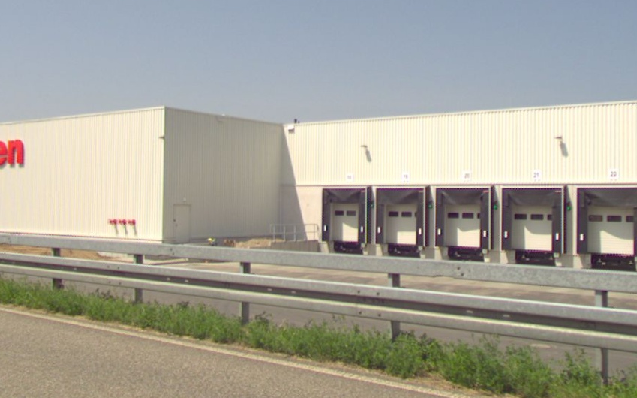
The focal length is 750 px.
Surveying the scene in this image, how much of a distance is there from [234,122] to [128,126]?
6849mm

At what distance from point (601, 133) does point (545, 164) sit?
3.25 metres

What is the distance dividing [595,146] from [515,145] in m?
4.21

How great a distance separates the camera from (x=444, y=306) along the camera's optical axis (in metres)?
24.3

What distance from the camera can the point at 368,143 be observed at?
4722 centimetres

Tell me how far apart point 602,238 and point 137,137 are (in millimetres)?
26116

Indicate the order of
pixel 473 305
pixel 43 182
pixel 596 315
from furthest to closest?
pixel 43 182
pixel 473 305
pixel 596 315

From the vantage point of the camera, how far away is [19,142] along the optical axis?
50174 mm

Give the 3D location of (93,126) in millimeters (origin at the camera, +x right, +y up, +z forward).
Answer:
(-13975, 4366, 45708)

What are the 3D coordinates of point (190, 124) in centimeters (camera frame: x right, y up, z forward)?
(-759, 430, 4407)

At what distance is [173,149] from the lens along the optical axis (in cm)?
4286

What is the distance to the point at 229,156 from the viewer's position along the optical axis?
46.9 meters

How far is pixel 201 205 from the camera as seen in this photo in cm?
4472

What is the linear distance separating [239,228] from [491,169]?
52.5ft

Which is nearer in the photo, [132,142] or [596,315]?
[596,315]

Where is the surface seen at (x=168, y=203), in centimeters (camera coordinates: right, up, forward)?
(-861, -25, 4257)

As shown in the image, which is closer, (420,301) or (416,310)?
(416,310)

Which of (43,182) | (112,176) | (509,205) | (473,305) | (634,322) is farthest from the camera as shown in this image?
(43,182)

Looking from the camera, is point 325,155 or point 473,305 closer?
point 473,305

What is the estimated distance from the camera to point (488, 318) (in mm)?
21743

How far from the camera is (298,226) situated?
50046 millimetres

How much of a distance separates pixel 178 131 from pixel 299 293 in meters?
18.9

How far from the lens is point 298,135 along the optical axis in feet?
165
